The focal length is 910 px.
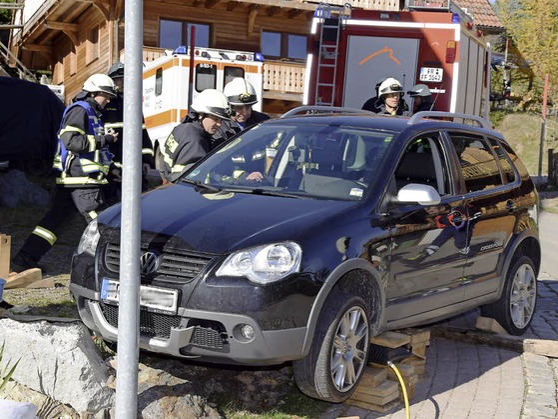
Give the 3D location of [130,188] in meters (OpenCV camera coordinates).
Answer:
(-0.68, -0.10, 4.17)

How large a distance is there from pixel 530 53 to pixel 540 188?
11504mm

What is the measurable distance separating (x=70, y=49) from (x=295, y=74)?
984 centimetres

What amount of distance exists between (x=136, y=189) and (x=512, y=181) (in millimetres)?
4055

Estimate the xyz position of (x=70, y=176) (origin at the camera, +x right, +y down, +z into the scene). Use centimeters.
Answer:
(-182, -29, 797)

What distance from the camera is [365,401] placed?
5.46 meters

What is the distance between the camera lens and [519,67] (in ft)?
112

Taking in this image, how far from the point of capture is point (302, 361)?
16.4 feet

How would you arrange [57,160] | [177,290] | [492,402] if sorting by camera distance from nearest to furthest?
[177,290]
[492,402]
[57,160]

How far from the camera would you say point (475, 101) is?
581 inches

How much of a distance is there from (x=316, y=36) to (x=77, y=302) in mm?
8806

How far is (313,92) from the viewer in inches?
532

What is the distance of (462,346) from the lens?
7.11 metres

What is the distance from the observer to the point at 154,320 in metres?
4.88

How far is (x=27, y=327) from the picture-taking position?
4.97 m

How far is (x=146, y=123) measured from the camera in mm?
20908

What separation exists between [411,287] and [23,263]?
3.96 meters

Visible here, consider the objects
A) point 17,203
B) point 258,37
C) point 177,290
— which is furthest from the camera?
point 258,37

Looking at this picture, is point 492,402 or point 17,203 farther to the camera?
point 17,203

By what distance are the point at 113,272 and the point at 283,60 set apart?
2468 centimetres

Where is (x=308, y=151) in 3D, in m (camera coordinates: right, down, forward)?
(0.20, -0.39, 6.11)

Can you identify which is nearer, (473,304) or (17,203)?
(473,304)

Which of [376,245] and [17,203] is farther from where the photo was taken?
[17,203]
